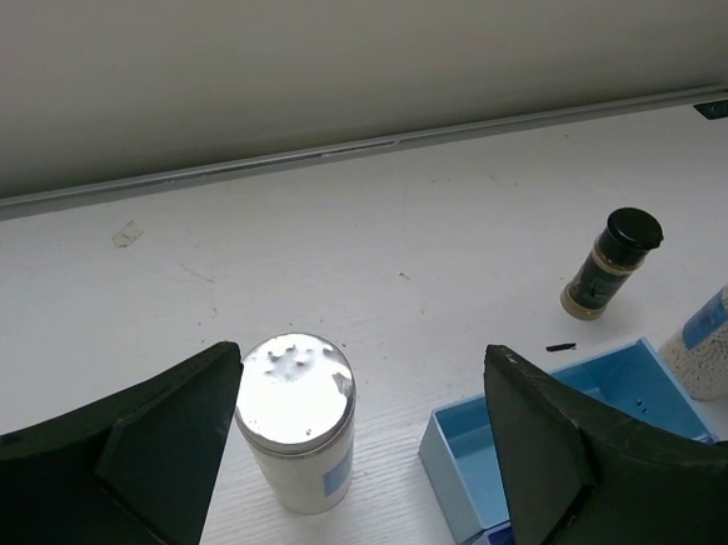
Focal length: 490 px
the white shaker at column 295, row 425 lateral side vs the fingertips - Left
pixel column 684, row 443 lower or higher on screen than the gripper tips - Lower
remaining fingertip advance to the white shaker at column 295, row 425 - 0.013 m
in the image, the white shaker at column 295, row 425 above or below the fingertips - Below
